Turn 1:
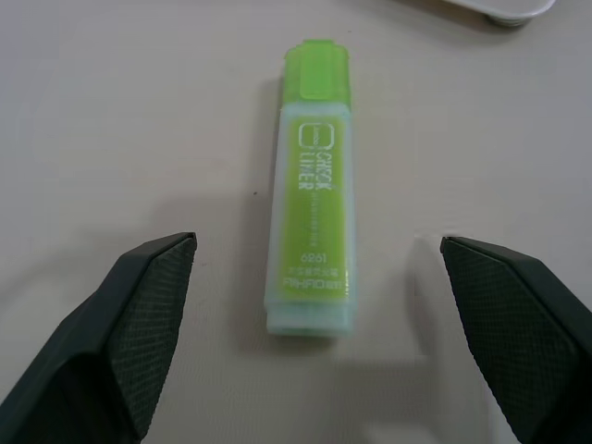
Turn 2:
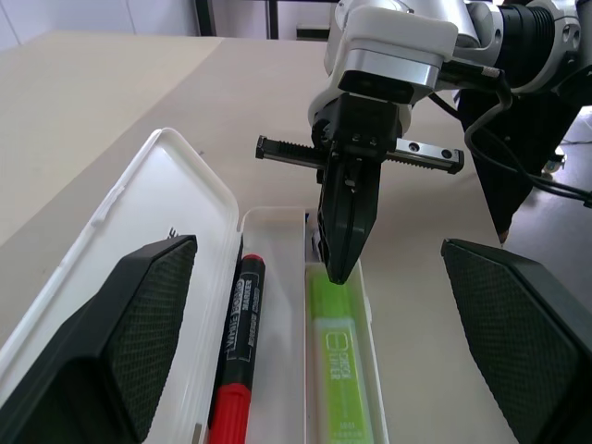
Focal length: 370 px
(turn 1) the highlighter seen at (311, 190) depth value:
10.3 cm
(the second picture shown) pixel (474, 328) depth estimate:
8.6 cm
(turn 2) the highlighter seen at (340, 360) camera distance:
20.9 cm
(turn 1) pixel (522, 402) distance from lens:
6.7 cm
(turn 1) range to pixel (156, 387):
7.4 cm
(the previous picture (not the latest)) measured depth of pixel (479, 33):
15.3 cm
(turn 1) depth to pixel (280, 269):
9.3 cm
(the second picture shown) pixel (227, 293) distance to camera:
24.1 cm
